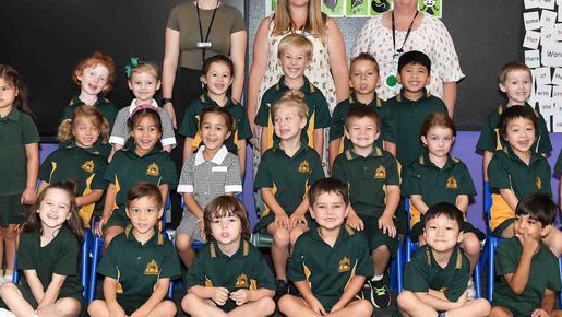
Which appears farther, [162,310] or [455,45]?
[455,45]

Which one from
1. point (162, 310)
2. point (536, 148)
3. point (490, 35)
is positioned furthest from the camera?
point (490, 35)

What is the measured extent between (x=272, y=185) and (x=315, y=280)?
611 mm

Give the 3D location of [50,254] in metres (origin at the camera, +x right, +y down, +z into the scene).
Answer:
(-1.00, 0.42, 3.41)

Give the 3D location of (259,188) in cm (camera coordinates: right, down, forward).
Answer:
(-11, 15, 384)

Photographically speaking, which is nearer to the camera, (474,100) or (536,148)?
(536,148)

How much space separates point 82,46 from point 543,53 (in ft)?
9.61

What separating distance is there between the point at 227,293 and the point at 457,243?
103cm

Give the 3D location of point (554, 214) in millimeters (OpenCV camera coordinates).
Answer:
(1192, 245, 3321)

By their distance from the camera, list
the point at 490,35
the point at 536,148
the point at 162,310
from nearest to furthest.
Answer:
the point at 162,310, the point at 536,148, the point at 490,35

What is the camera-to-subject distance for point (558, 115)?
4.91m

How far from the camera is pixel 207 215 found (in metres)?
3.41

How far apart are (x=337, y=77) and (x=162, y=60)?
1.24m

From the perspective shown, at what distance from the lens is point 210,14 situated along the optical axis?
4.32 m

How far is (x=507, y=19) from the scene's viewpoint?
15.9ft

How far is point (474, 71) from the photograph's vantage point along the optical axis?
492cm

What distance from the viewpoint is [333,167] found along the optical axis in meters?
3.85

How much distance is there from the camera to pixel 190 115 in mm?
4068

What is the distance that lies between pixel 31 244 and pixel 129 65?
148 centimetres

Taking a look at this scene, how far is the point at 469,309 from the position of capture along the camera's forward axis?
3.18m

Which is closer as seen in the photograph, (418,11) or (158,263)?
(158,263)

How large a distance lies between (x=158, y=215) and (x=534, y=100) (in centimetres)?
262

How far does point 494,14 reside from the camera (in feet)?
15.9
